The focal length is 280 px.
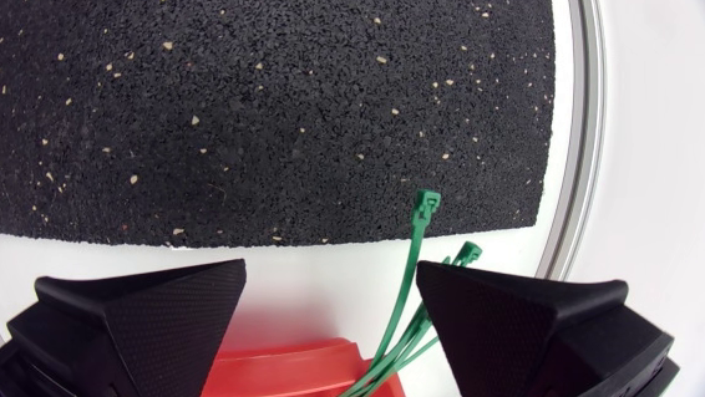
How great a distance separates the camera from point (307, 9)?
123mm

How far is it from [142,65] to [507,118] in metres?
0.25

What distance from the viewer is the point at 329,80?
0.14 metres

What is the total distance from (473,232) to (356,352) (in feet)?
0.44

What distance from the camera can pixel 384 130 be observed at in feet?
0.53

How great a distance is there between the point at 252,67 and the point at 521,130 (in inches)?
8.28

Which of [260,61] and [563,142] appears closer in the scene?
[260,61]

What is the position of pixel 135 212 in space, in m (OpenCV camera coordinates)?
(-0.117, 0.008, 0.120)

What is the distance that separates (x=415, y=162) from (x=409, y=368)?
0.759 feet

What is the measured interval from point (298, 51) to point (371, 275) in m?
0.16

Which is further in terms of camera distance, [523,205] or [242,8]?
[523,205]

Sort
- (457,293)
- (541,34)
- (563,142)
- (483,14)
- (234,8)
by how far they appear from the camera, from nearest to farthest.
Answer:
(457,293)
(234,8)
(483,14)
(541,34)
(563,142)

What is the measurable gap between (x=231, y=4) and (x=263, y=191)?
102mm

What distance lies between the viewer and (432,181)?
184mm

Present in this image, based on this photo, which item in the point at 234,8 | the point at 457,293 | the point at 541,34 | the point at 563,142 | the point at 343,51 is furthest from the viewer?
the point at 563,142

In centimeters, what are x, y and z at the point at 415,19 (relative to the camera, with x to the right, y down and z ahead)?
(4.0, -10.9, 14.6)

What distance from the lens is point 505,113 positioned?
0.19 metres

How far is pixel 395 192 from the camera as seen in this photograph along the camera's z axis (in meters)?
0.17

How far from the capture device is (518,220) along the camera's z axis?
237 mm

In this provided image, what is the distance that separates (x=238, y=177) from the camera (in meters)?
0.14

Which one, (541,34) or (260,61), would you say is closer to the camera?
(260,61)

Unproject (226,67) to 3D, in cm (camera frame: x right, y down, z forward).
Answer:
(-6.1, -6.5, 11.9)

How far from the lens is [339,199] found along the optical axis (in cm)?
16.3
